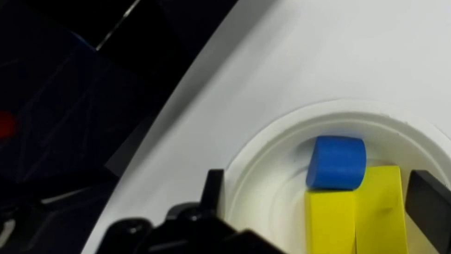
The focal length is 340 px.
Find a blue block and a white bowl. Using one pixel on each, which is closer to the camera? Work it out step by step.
Blue block: at (335, 162), depth ≈ 20.6 cm
White bowl: at (345, 108), depth ≈ 18.4 cm
Depths: 18.4 < 20.6
Closer: white bowl
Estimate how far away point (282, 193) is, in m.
0.235
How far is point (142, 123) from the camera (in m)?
0.968
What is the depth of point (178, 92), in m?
0.228
